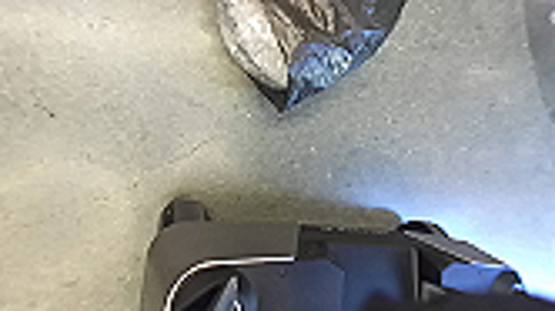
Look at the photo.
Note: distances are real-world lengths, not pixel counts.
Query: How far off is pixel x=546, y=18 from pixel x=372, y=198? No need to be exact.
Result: approx. 923 mm
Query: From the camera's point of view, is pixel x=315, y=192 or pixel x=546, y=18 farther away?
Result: pixel x=546, y=18
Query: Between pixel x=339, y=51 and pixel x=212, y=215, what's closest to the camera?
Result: pixel x=339, y=51
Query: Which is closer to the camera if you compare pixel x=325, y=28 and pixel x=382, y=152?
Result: pixel x=325, y=28
